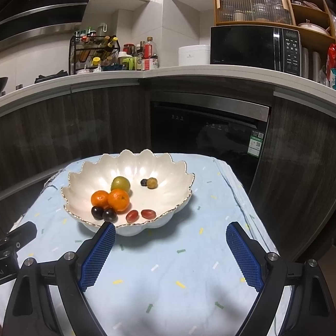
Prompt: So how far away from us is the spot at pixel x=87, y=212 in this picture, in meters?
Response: 0.29

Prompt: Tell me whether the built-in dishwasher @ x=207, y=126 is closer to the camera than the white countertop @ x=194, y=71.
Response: no

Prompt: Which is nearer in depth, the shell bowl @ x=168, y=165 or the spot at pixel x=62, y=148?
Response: shell bowl @ x=168, y=165

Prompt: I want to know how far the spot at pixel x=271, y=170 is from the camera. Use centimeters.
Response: 44

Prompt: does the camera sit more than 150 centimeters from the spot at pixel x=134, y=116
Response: no

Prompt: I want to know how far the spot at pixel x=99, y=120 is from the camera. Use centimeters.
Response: 67

